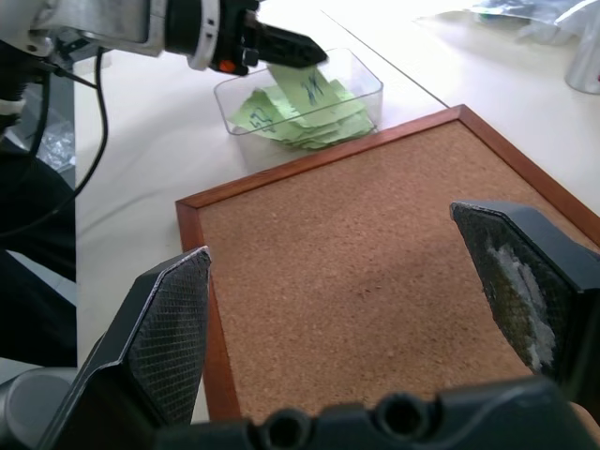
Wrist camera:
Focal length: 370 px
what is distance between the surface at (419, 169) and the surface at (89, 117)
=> 382 mm
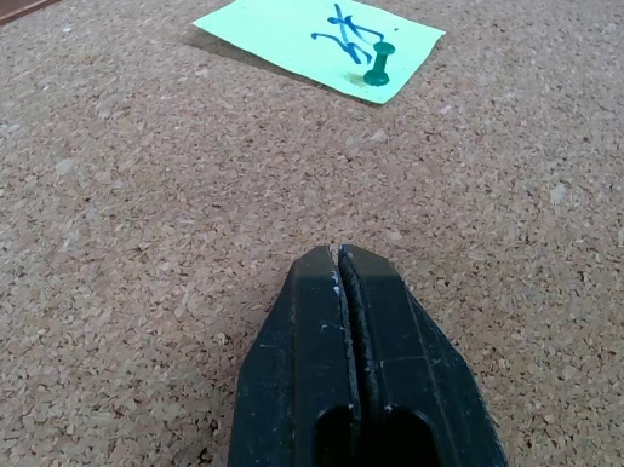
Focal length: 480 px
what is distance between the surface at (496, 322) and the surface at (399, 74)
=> 89 mm
